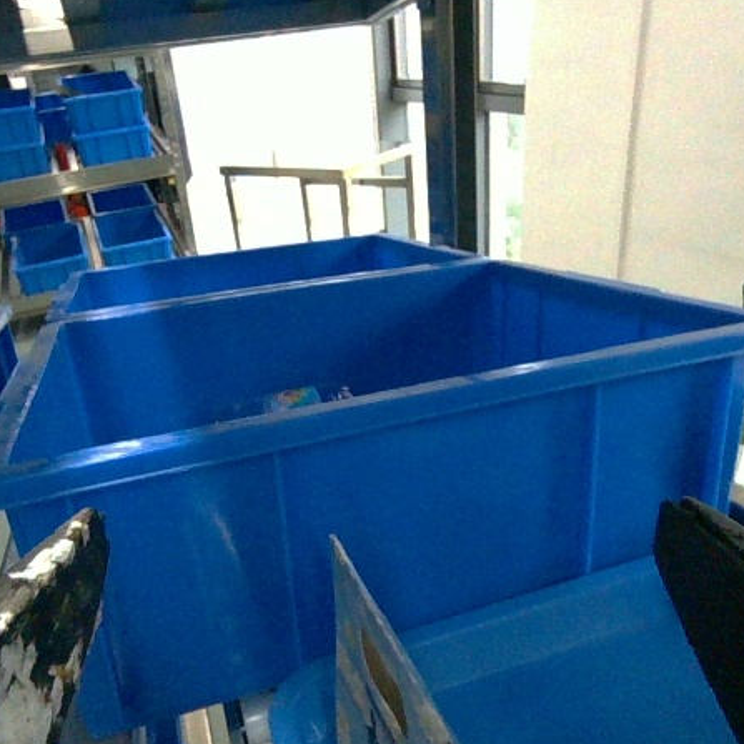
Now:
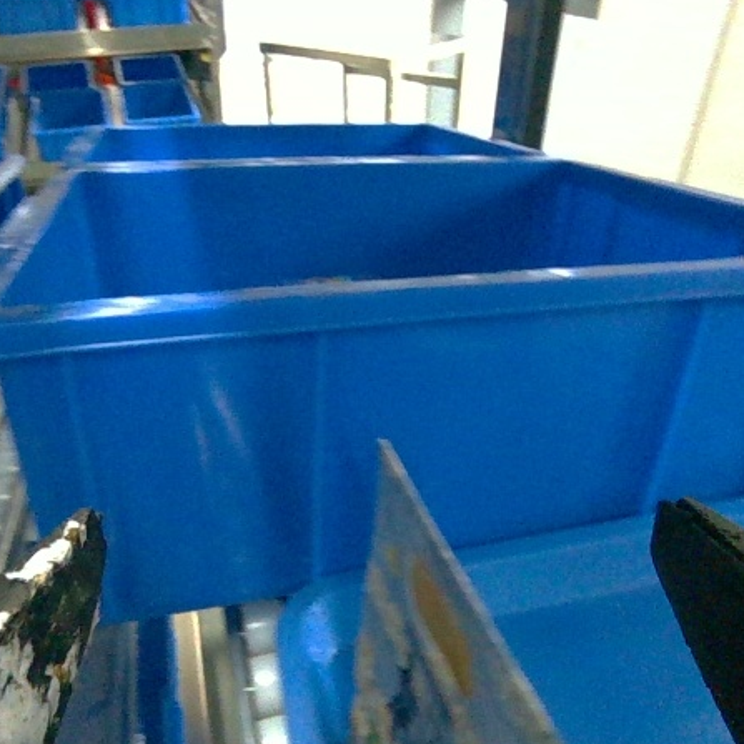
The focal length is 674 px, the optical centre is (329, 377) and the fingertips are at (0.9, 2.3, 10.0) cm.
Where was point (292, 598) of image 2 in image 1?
[281, 687]
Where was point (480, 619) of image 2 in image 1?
[405, 668]
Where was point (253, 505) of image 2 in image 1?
[243, 609]
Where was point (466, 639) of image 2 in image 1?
[399, 687]
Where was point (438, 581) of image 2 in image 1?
[378, 645]
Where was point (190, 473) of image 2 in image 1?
[187, 588]
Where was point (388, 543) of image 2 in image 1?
[346, 621]
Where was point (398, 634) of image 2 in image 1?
[362, 698]
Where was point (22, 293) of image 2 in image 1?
[26, 447]
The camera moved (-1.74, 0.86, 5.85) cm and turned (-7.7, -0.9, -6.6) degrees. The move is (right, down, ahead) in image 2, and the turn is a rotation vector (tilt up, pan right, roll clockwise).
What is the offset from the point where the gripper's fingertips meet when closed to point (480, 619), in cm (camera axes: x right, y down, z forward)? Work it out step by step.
In image 1: (405, 668)
Lens distortion: small
Without the rotation = (405, 668) rotated by (7.7, 0.9, 6.6) degrees = (385, 573)
Shift in x = 385 − 480 = -95 px
Pixels from centre = 385 − 329 = 56 px
Depth = (focal length × move right − pixels from centre × move ahead) / shift = (674 × (-1.74) − 56 × 5.85) / (-95) = (-1172.76 − 327.6) / (-95) = -1500.36 / (-95) = 15.8 cm
Right of the camera = (x − centre x) × depth / focal length = (480 − 329) × 15.8 / 674 = 3.5 cm
Down from the camera = (y − centre y) × depth / focal length = (619 − 377) × 15.8 / 674 = 5.7 cm
From the fingertips = (right, down, depth) − fingertips = (3.5, 5.7, 15.8) − (0.9, 2.3, 10.0) = (2.6, 3.4, 5.8) cm
Would the fingertips close on that exact spot? no
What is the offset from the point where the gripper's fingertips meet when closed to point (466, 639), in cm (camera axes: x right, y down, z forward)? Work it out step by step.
In image 1: (399, 687)
Lens distortion: small
Without the rotation = (399, 687) rotated by (7.7, 0.9, 6.6) degrees = (377, 590)
Shift in x = 377 − 466 = -89 px
Pixels from centre = 377 − 329 = 48 px
Depth = (focal length × move right − pixels from centre × move ahead) / shift = (674 × (-1.74) − 48 × 5.85) / (-89) = (-1172.76 − 280.8) / (-89) = -1453.56 / (-89) = 16.3 cm
Right of the camera = (x − centre x) × depth / focal length = (466 − 329) × 16.3 / 674 = 3.3 cm
Down from the camera = (y − centre y) × depth / focal length = (639 − 377) × 16.3 / 674 = 6.3 cm
From the fingertips = (right, down, depth) − fingertips = (3.3, 6.3, 16.3) − (0.9, 2.3, 10.0) = (2.4, 4.0, 6.3) cm
Would the fingertips close on that exact spot? no
